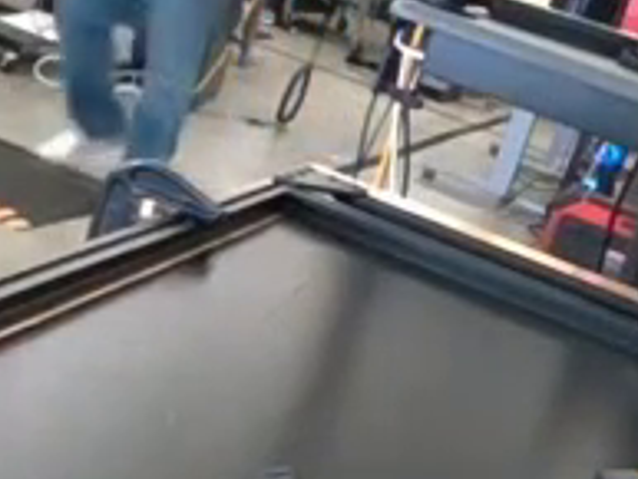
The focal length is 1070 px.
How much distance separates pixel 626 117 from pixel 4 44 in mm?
4012

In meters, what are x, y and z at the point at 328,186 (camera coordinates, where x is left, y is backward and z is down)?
(-0.008, -0.870, -0.041)

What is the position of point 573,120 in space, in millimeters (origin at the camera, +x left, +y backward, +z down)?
(-261, -1102, -120)

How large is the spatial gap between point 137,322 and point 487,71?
67.2 cm

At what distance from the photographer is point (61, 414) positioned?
458mm

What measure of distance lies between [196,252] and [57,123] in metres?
3.484

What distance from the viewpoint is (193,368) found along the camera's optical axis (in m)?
0.535

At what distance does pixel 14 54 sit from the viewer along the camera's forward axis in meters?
4.689

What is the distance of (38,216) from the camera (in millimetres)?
3133

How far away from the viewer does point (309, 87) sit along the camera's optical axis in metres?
5.388

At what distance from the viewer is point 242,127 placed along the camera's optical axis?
15.128 feet

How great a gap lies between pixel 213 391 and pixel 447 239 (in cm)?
37.6

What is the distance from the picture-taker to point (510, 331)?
2.355 ft

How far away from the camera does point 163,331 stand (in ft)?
1.864

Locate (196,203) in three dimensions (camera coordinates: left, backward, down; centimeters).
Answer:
(7.8, -69.8, -2.2)

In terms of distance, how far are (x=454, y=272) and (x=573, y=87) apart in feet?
1.264

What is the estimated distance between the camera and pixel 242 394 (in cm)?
52.1
